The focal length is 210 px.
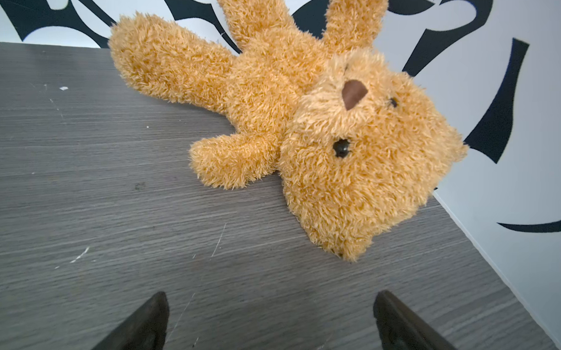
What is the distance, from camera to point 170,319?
5.05 inches

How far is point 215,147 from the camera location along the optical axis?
17.6 centimetres

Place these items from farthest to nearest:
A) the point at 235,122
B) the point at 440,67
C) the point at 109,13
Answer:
the point at 109,13
the point at 440,67
the point at 235,122

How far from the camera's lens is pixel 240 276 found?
0.152 meters

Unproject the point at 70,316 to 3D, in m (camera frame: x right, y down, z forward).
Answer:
(-0.124, 0.079, 0.120)

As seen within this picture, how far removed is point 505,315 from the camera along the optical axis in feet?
0.572

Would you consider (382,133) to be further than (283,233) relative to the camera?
No

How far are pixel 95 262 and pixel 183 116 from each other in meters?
0.166

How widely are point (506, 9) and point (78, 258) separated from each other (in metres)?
0.436

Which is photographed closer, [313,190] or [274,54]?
[313,190]

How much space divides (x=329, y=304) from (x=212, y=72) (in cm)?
21.2

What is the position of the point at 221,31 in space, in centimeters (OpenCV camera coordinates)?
(-10.5, -23.7, 37.8)

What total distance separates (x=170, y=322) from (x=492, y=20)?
0.398 meters

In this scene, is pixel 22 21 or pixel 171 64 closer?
pixel 171 64

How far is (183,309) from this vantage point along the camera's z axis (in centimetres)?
13.3

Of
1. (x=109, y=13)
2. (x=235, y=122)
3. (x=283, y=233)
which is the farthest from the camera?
(x=109, y=13)

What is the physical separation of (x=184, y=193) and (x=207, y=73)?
0.109 metres

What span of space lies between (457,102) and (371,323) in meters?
0.271

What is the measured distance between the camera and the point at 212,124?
0.827 ft

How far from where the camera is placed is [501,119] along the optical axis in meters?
0.237

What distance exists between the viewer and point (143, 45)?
0.188 meters

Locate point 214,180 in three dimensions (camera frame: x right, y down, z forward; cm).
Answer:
(-5.7, 0.5, 18.0)

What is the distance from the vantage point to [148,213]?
0.552 ft
